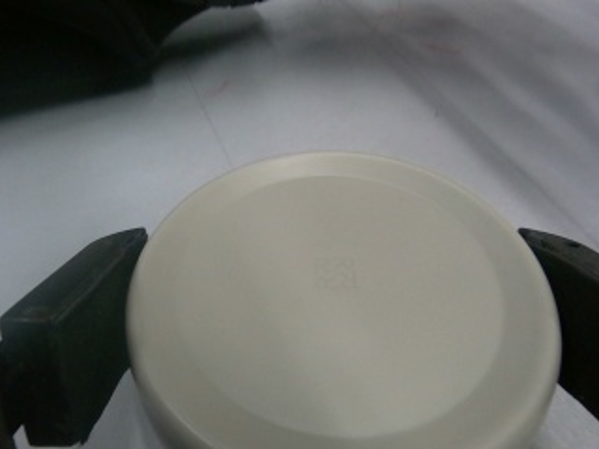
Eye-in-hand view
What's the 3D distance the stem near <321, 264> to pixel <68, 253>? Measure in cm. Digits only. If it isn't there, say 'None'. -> None
Can you see the lid? (Y/N) -> Y.
